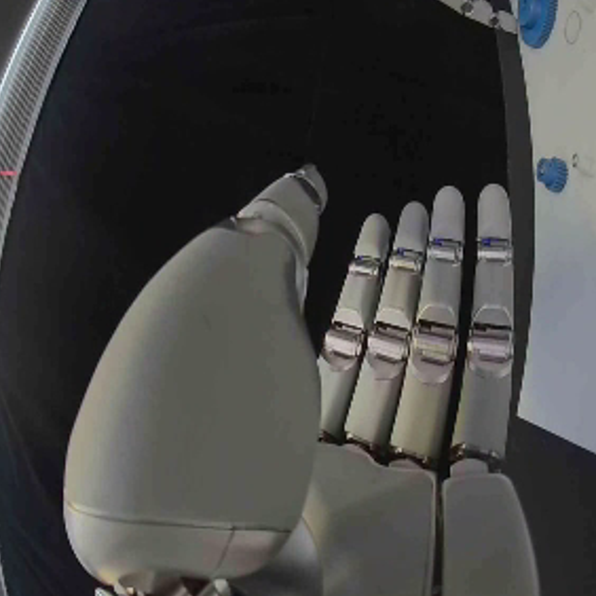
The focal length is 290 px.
- depth reading for the spot at (56,146): 74 cm
- depth reading for the spot at (343,83): 58 cm
- depth reading for the spot at (239,117): 62 cm
- depth reading for the spot at (392,163): 56 cm
- depth reading for the spot at (434,174): 55 cm
- depth reading for the spot at (142,91): 68 cm
